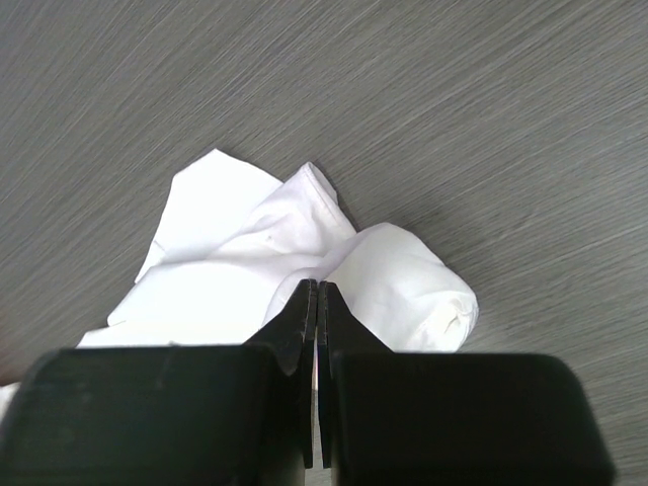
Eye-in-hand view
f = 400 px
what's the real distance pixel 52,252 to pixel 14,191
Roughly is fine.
10cm
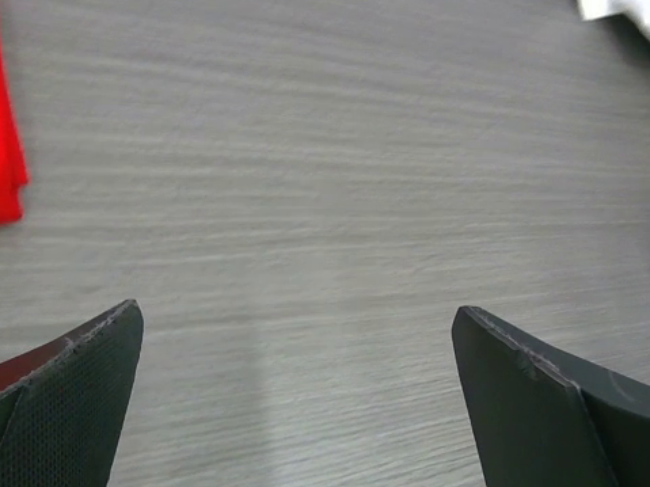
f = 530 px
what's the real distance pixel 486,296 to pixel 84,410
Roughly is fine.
28cm
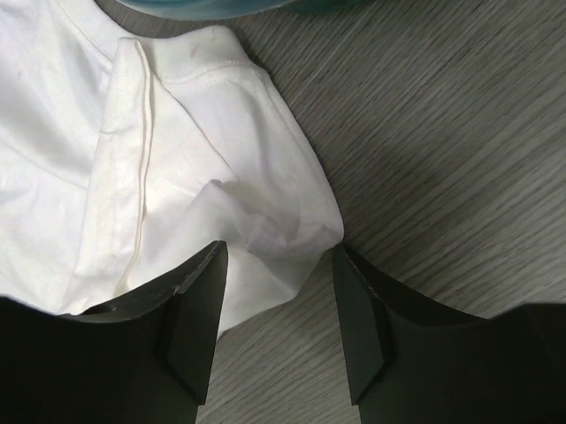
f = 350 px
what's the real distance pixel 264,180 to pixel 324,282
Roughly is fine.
5cm
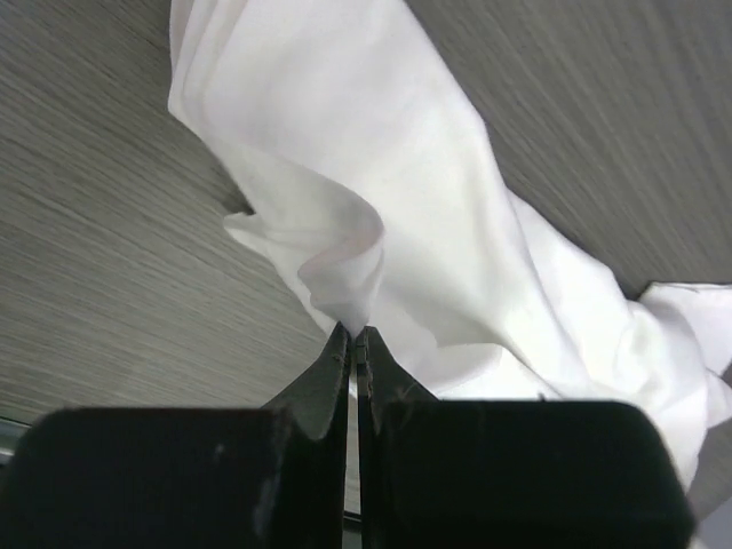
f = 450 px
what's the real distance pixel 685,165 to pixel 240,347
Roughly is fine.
31cm
